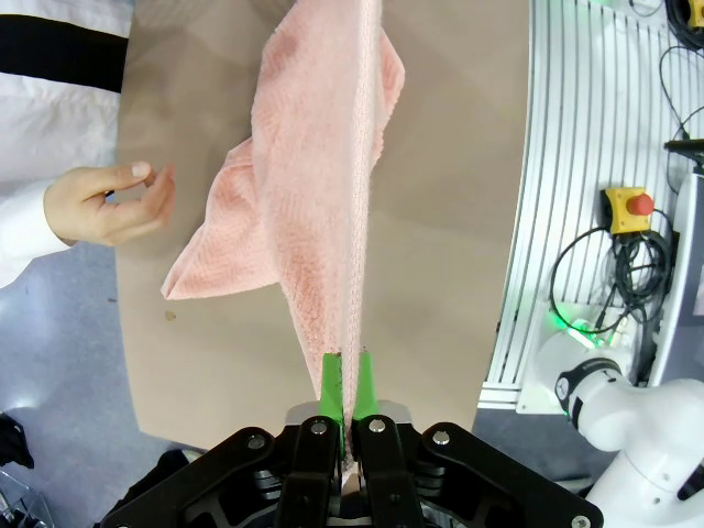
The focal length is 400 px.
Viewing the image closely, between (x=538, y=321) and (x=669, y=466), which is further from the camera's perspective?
(x=538, y=321)

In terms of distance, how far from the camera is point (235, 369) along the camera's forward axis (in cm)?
59.5

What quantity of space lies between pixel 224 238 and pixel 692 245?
846 millimetres

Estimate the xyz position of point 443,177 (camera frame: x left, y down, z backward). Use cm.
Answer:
(-12.4, -12.3, -51.2)

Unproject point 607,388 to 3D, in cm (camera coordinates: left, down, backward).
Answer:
(-39.5, 18.2, -50.6)

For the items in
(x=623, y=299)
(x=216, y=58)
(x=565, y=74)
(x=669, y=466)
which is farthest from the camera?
(x=623, y=299)

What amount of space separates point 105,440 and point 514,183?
228.1 centimetres

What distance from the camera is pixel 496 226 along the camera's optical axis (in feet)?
1.718

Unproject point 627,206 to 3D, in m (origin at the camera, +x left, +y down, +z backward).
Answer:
(-0.481, -0.111, -0.571)

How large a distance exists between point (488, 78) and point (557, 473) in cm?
193.7

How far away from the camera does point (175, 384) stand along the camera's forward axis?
61.0 centimetres

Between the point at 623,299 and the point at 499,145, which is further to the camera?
the point at 623,299

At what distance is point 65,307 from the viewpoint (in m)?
1.578

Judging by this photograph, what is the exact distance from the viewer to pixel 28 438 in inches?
72.37

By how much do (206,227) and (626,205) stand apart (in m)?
0.688

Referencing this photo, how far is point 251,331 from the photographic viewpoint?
22.76 inches

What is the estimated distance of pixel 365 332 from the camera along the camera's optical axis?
571mm

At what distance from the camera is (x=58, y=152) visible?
41.9 centimetres

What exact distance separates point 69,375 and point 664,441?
2311mm

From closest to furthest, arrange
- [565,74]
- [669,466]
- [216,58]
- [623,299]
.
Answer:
[669,466], [216,58], [565,74], [623,299]

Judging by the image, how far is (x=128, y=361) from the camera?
23.94 inches

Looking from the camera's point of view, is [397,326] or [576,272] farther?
[576,272]

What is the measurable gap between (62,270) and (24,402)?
106.7 centimetres
